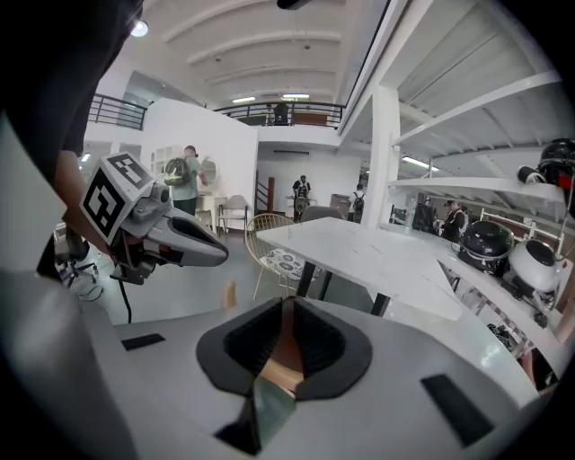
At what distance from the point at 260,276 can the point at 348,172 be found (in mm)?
4255

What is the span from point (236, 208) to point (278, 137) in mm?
2288

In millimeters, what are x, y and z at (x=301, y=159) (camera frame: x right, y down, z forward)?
(417, -2301, 4074)

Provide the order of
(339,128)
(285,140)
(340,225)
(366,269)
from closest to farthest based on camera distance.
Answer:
(366,269)
(340,225)
(339,128)
(285,140)

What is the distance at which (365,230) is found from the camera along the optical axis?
73.8 centimetres

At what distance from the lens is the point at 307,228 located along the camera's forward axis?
68.1 centimetres

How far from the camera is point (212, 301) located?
3.318 feet

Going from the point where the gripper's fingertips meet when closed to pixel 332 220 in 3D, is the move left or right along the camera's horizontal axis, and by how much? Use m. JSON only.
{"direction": "right", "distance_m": 0.323}

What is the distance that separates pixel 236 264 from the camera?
1.63 m

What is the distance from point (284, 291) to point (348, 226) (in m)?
0.87

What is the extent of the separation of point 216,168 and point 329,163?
3366 millimetres

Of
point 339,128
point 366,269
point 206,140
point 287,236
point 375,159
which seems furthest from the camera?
point 339,128

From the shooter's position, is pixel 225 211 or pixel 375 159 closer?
pixel 375 159

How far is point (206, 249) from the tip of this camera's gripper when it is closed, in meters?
0.10

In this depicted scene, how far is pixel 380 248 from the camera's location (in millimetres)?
482

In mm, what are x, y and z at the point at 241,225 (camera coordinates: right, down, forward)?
(-960, -107, 2651)

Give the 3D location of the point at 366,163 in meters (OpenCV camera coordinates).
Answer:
(2.718, -2.331, 4.083)

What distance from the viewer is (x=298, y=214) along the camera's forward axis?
13.969 ft

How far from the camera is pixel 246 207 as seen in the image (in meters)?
2.36

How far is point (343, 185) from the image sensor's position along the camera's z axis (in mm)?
4247

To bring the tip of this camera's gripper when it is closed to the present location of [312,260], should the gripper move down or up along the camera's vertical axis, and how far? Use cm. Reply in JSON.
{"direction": "down", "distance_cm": 3.4}

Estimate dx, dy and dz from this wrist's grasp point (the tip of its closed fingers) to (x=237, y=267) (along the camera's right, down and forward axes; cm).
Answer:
(-62.2, 40.4, 147.3)

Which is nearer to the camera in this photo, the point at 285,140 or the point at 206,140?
the point at 206,140

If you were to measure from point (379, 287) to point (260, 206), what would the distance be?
4.09 metres

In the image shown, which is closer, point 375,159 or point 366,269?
point 366,269

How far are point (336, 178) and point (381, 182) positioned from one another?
3326 mm

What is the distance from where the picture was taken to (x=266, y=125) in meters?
3.38
